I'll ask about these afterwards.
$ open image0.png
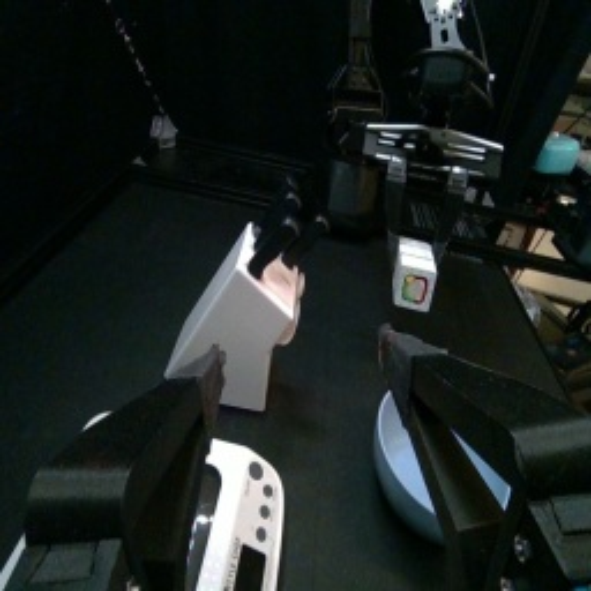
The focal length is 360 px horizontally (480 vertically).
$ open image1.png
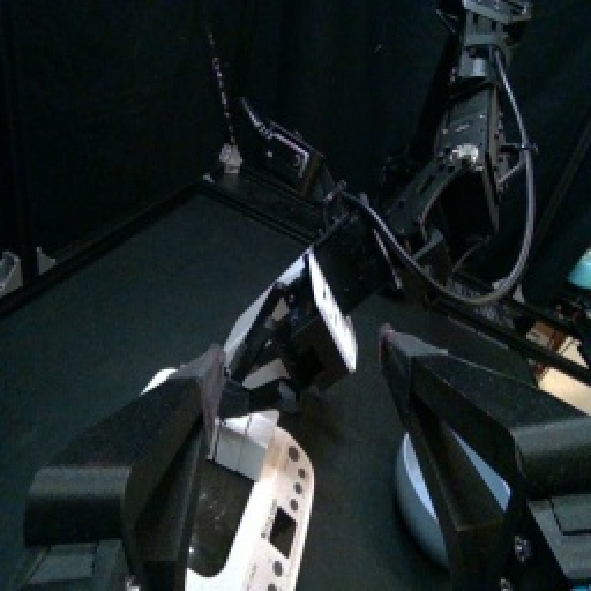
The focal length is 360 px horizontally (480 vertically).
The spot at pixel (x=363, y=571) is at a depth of 35.2 centimetres.
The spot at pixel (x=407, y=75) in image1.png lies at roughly 83.0 centimetres from the camera.
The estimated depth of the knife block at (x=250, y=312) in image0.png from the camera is 35.6 centimetres.
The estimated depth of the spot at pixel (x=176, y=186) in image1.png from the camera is 77.6 centimetres.
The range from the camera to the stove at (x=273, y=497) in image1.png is 33.0 centimetres.
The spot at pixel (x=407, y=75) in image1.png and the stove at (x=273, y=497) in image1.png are 77.5 centimetres apart.
